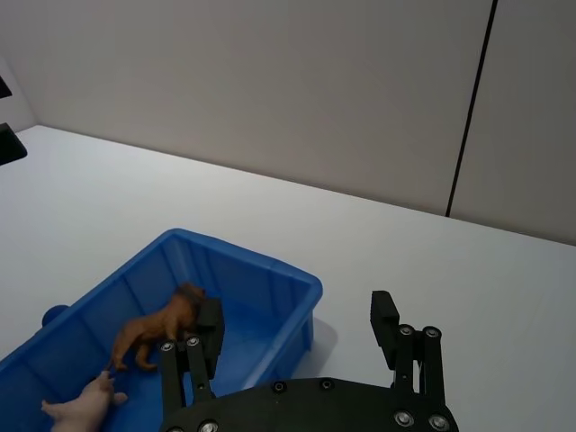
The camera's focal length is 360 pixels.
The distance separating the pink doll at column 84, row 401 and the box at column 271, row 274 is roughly 0.172 m.
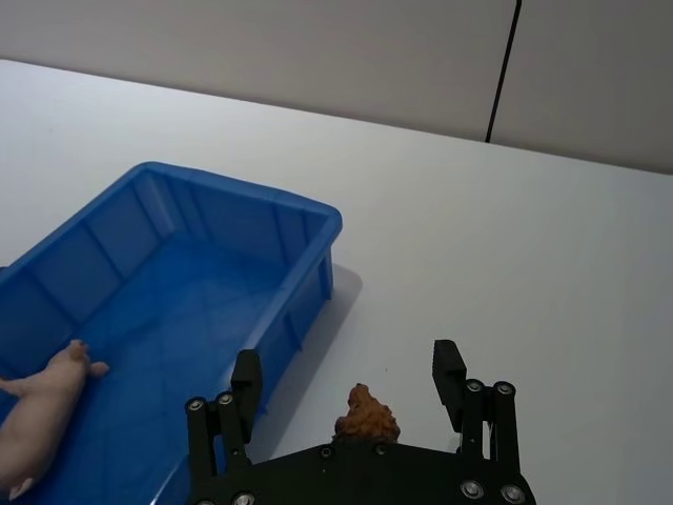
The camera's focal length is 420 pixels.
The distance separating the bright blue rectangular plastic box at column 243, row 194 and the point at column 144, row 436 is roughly 0.167 m.
